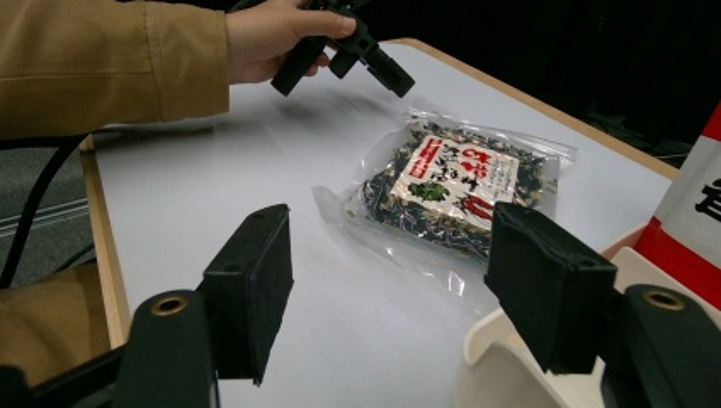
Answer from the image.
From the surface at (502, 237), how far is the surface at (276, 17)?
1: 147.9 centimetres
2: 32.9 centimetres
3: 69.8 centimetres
2: 32.9 centimetres

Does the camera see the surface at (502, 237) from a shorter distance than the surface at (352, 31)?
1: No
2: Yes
2: Yes

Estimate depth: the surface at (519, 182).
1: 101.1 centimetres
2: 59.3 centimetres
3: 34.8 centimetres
3: 34.8 centimetres

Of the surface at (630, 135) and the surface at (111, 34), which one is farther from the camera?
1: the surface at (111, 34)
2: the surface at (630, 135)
2: the surface at (630, 135)

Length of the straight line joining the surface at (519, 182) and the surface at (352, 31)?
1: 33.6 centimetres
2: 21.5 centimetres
2: 21.5 centimetres

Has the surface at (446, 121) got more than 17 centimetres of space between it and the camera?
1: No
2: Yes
2: Yes

